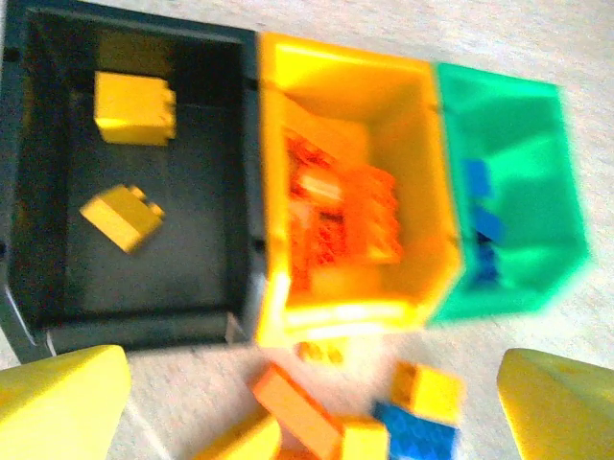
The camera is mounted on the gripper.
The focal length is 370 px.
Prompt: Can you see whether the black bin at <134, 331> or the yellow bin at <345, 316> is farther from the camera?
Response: yellow bin

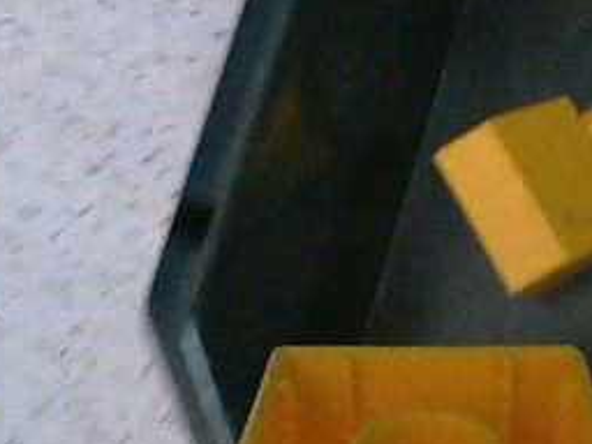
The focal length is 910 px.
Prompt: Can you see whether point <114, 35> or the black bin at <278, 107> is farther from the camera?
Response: point <114, 35>

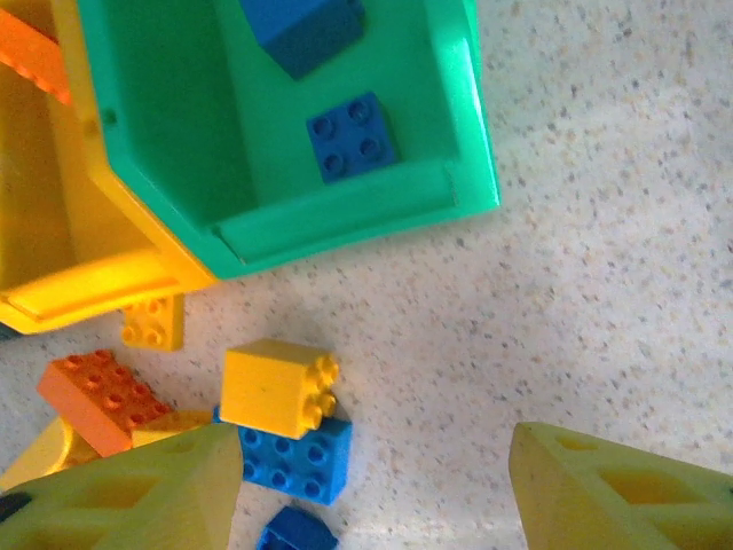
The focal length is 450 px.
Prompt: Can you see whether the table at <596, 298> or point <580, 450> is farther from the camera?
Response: table at <596, 298>

